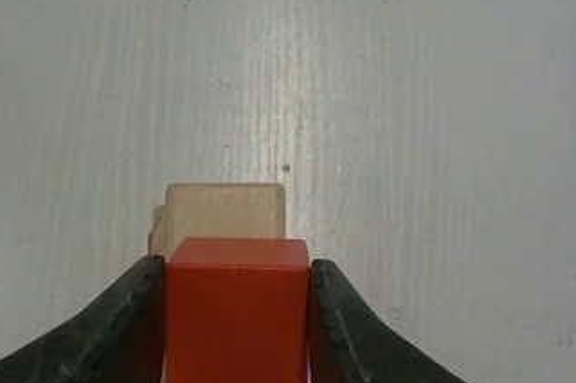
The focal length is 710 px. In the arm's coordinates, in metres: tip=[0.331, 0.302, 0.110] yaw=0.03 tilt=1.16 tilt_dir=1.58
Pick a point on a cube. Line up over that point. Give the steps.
Cube: at (238, 290)
Where the gripper would land: (236, 276)
Offset right in the picture ≈ 0.001 m
Offset up in the picture ≈ -0.004 m
Picture right, in the arm's axes = (cos(yaw), sin(yaw)) = (cos(0.03), sin(0.03)) = (1.000, 0.030)
Picture up, in the arm's axes = (-sin(yaw), cos(yaw)) = (-0.030, 1.000)
Move = offset right × picture right + offset up × picture up = 0.001 × (1.000, 0.030) + (-0.004) × (-0.030, 1.000) = (0.001, -0.004) m
Target = tip + move = (0.331, 0.302) + (0.001, -0.004) = (0.332, 0.298) m
Length of the move = √(0.001² + (-0.004)²) = 0.004 m
Lined up before moving (within 0.02 m)? 0.004 < 0.02, so yes
